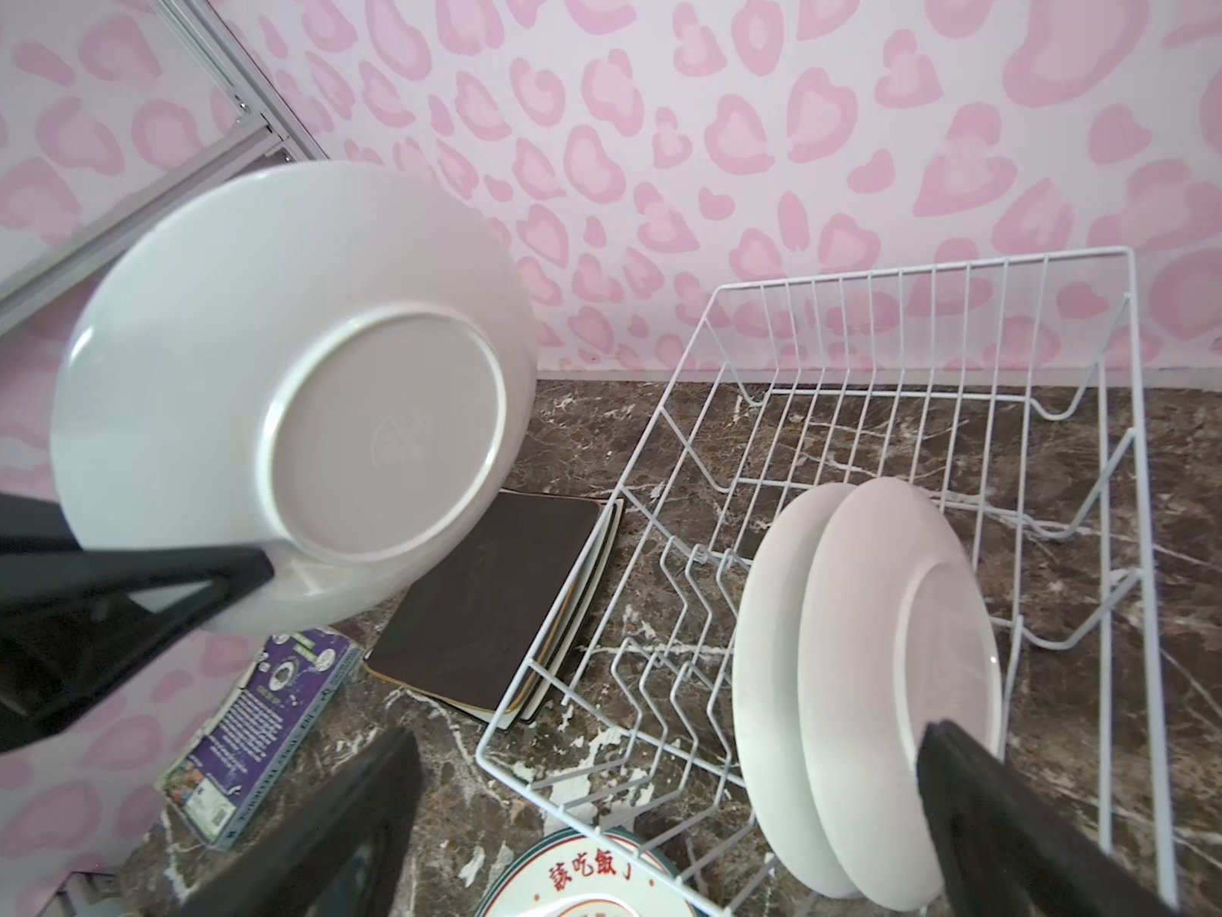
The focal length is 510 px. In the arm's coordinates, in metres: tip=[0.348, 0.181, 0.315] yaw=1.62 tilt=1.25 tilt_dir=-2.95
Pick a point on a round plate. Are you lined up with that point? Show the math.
Round plate: at (769, 619)
Spot straight below the gripper: (835, 881)
Offset right in the picture ≈ 0.001 m
Offset up in the picture ≈ 0.084 m
Picture right, in the arm's axes = (cos(yaw), sin(yaw)) = (cos(1.62), sin(1.62)) = (-0.049, 0.999)
Picture up, in the arm's axes = (-sin(yaw), cos(yaw)) = (-0.999, -0.049)
Move = offset right × picture right + offset up × picture up = 0.001 × (-0.049, 0.999) + 0.084 × (-0.999, -0.049) = (-0.084, -0.003) m
Target = tip + move = (0.348, 0.181) + (-0.084, -0.003) = (0.264, 0.178) m
Length of the move = √((-0.084)² + (-0.003)²) = 0.084 m
Lined up (within 0.02 m)? 0.084 ≥ 0.02, so no
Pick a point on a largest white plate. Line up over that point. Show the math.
Largest white plate: at (300, 371)
Spot straight below the gripper: (835, 881)
Offset right in the picture ≈ -0.115 m
Offset up in the picture ≈ 0.114 m
Picture right, in the arm's axes = (cos(yaw), sin(yaw)) = (cos(1.62), sin(1.62)) = (-0.049, 0.999)
Picture up, in the arm's axes = (-sin(yaw), cos(yaw)) = (-0.999, -0.049)
Move = offset right × picture right + offset up × picture up = -0.115 × (-0.049, 0.999) + 0.114 × (-0.999, -0.049) = (-0.108, -0.120) m
Target = tip + move = (0.348, 0.181) + (-0.108, -0.120) = (0.240, 0.061) m
Length of the move = √((-0.108)² + (-0.120)²) = 0.161 m
Lined up to begin with (within 0.02 m)? 0.161 ≥ 0.02, so no
